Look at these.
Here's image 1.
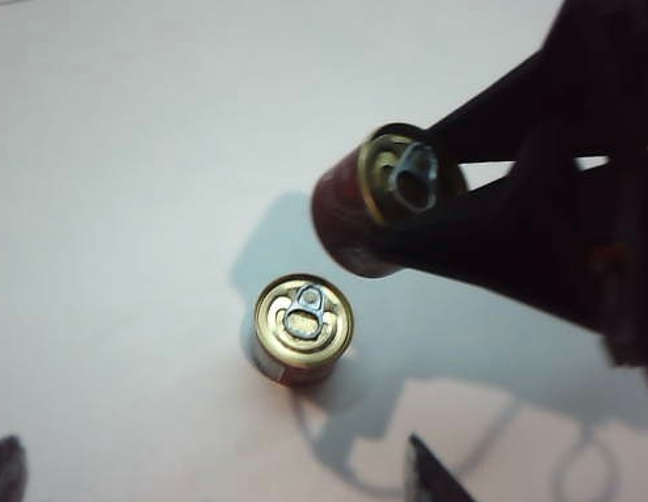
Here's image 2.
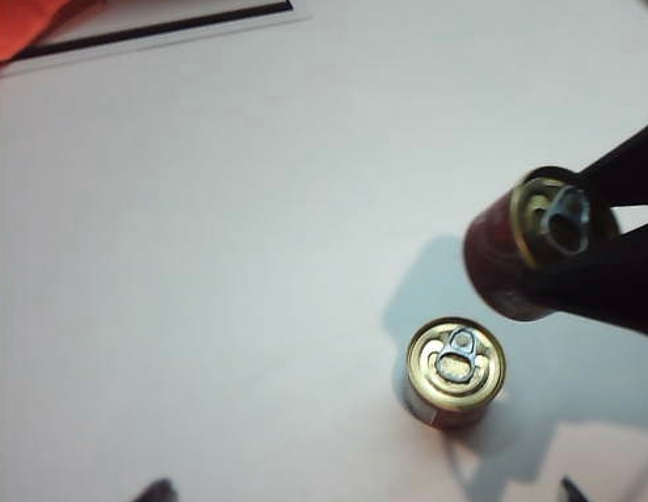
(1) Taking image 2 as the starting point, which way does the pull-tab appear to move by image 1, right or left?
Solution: Left.
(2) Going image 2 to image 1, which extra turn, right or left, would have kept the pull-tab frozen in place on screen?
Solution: Left.
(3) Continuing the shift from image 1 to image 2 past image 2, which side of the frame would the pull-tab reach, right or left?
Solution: Right.
